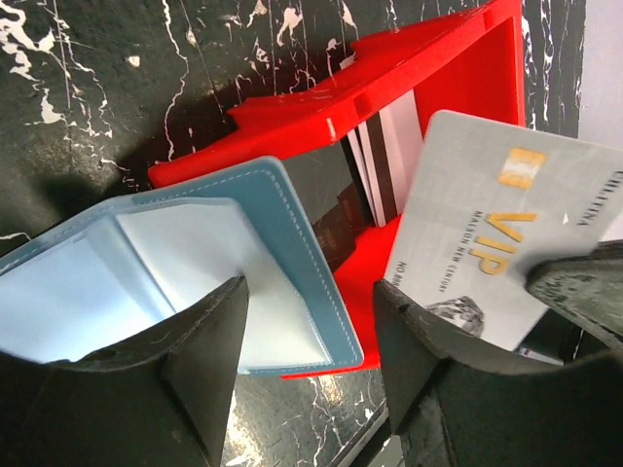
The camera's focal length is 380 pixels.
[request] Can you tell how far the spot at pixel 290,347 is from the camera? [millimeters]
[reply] ~166 millimeters.
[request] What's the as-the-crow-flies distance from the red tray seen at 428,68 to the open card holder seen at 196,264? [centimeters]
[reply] ~11.4 centimeters.
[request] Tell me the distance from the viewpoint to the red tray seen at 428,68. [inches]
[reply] ~5.5 inches.
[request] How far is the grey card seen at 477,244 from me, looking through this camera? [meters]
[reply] ~0.117 meters.
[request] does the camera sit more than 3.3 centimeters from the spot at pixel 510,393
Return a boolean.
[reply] True
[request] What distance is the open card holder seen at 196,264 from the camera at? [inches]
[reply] ~5.7 inches.
